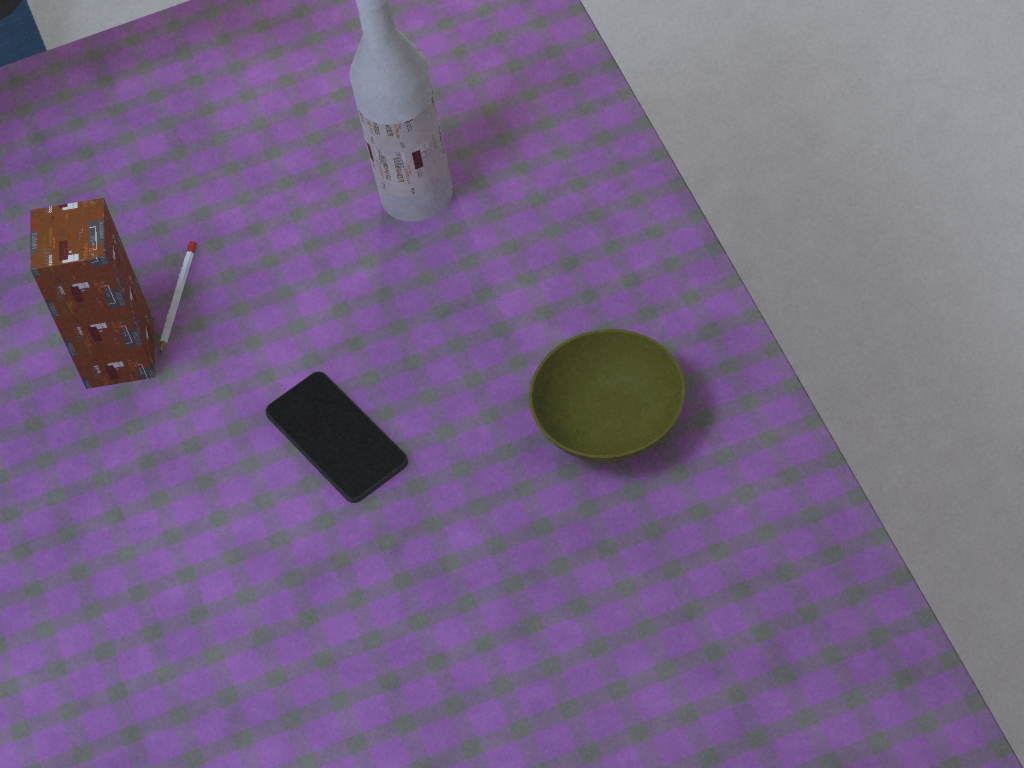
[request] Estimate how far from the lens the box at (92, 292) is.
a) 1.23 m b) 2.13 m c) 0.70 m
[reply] b
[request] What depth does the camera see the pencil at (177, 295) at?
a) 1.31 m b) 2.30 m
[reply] b
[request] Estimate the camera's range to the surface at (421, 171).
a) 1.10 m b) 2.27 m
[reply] b
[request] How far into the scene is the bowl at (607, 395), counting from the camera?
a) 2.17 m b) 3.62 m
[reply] a
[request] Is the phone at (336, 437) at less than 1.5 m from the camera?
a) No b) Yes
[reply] a
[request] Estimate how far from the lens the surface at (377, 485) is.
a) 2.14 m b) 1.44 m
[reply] a
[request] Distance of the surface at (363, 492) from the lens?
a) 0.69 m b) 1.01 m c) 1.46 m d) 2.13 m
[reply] d
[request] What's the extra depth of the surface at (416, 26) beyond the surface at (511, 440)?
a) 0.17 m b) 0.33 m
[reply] b
